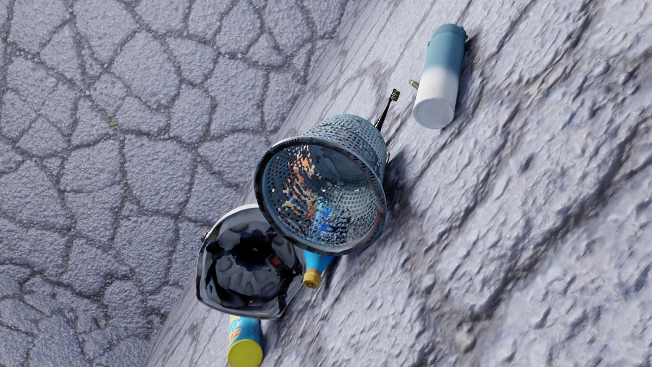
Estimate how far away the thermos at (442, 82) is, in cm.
78.5
